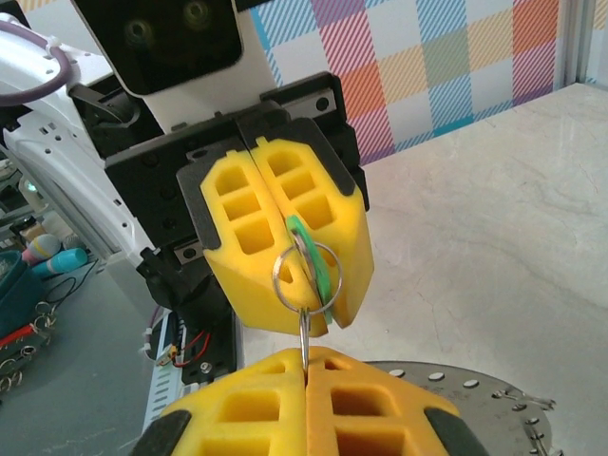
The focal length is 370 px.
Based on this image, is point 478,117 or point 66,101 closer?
point 66,101

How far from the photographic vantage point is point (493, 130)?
673mm

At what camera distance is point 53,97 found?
295 mm

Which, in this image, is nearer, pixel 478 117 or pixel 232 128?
pixel 232 128

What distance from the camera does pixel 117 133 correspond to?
0.794 ft

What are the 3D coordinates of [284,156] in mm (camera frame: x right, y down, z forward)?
(-5, -25, 126)

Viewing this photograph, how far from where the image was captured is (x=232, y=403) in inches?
2.81

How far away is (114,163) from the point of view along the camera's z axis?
0.136 metres

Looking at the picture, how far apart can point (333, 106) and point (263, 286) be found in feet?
0.314

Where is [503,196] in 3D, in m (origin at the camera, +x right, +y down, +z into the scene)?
(0.293, -0.047, 0.531)

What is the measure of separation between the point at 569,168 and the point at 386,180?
0.881 ft

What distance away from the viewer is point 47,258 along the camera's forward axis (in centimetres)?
77.3

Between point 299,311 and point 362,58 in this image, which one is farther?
point 362,58

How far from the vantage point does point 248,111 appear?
147 mm

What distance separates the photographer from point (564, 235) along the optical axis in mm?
443

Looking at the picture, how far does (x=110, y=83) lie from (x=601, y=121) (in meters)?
0.702

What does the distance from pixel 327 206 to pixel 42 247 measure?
853mm
